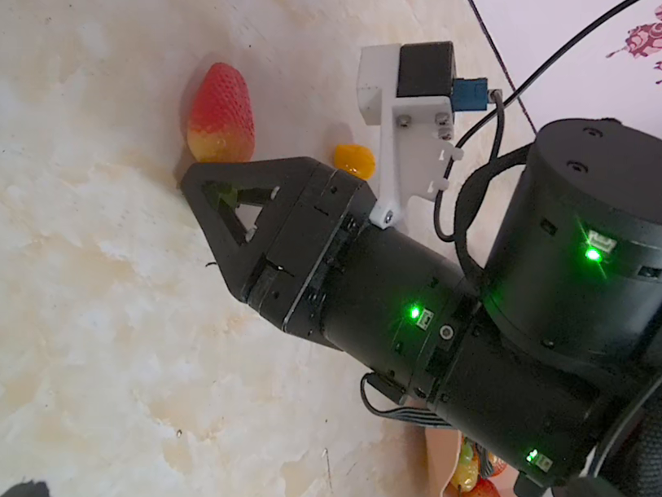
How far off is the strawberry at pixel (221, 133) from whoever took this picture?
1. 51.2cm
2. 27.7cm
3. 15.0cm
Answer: 2
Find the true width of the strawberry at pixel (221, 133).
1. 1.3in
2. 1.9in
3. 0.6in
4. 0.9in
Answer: 1
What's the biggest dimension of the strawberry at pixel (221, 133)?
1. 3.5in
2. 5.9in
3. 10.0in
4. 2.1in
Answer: 4
